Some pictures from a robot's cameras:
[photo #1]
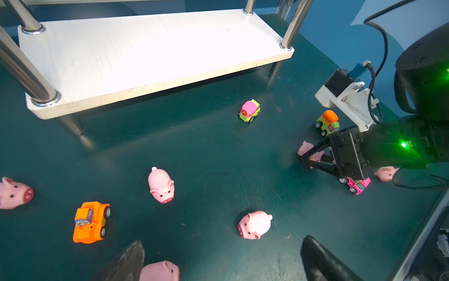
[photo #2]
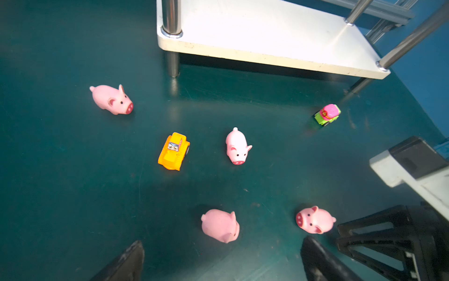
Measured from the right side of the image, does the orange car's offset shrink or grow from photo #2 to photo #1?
Grow

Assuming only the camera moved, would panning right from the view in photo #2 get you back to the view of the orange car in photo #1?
Yes

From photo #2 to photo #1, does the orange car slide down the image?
Yes

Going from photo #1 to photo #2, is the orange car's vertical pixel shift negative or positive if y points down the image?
Negative

